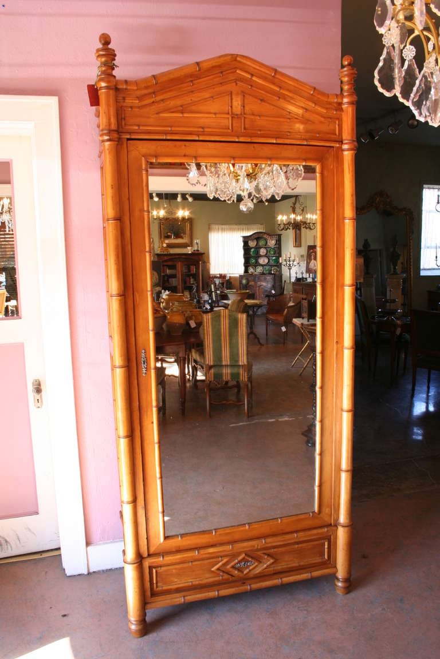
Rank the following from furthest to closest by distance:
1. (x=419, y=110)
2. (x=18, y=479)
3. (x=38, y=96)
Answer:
(x=18, y=479) > (x=38, y=96) > (x=419, y=110)

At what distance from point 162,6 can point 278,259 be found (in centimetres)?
132

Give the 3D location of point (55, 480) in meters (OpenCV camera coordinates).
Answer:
(-0.85, 0.78, 2.50)

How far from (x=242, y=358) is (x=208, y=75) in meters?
1.24

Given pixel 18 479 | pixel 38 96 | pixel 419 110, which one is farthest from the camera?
pixel 18 479

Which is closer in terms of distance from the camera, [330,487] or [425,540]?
[330,487]

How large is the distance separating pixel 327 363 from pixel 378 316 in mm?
4257

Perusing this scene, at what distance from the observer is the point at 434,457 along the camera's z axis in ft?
12.6

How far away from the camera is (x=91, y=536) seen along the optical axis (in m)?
2.54

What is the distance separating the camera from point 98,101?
1944mm

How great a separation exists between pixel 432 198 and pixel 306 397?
806 centimetres

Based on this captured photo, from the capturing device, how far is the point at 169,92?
6.19ft

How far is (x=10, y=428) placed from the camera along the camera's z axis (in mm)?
2578

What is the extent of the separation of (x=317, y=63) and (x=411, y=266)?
6733 mm

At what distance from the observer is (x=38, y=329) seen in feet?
8.31

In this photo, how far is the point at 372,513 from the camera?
119 inches

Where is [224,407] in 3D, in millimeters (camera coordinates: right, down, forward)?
(23, 371, 2299)

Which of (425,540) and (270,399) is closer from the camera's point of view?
(270,399)

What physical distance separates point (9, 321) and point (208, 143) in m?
1.37

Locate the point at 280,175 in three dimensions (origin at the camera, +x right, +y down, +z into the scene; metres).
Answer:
(0.27, -0.68, 2.13)

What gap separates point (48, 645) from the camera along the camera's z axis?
6.73 ft

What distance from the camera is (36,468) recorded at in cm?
262
